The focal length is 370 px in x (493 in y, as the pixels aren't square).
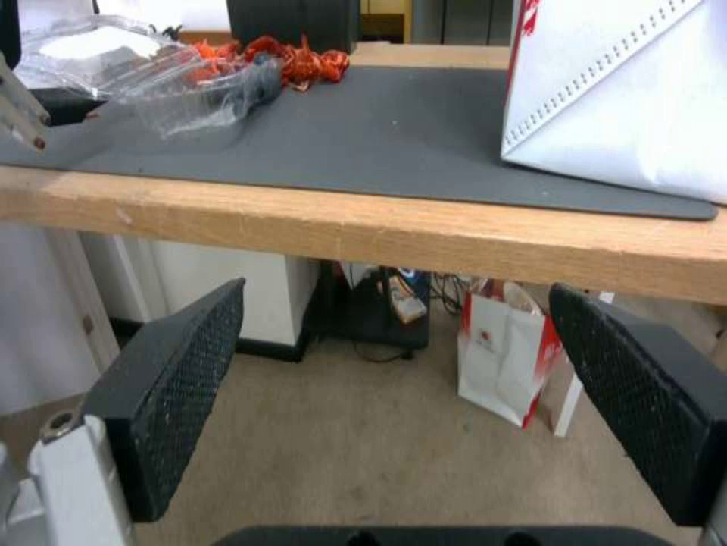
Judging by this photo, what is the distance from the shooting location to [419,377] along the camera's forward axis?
1210 millimetres

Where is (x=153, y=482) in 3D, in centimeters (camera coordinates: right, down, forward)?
(-4.0, 2.9, 6.9)

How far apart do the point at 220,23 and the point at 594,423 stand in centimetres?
128.9

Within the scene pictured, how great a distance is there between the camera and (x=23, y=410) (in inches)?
44.60

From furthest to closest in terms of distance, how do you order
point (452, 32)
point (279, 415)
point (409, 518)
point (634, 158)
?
point (452, 32)
point (279, 415)
point (409, 518)
point (634, 158)

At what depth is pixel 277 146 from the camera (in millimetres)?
323

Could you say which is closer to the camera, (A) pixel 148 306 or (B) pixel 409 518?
(B) pixel 409 518

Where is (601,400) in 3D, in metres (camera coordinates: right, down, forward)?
(0.064, 0.025, 0.099)

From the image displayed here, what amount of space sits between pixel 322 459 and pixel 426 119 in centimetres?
83.2

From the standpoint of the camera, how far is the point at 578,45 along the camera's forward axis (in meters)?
0.236

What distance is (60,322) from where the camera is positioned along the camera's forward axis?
1.070 m

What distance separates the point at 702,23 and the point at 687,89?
0.088 feet

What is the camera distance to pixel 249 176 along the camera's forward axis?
27.8cm

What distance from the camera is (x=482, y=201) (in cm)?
24.3

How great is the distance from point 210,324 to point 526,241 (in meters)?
0.180

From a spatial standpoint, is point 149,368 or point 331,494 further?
point 331,494

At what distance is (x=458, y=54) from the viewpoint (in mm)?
684

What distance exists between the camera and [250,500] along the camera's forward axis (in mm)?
939

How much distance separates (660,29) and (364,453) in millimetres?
957

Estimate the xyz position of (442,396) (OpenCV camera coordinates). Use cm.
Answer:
(24.7, 28.4, 115.8)

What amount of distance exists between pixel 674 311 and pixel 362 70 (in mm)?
1468

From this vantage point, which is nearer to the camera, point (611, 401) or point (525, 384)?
point (611, 401)

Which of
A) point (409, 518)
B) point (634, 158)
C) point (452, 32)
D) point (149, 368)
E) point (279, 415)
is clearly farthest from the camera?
point (452, 32)
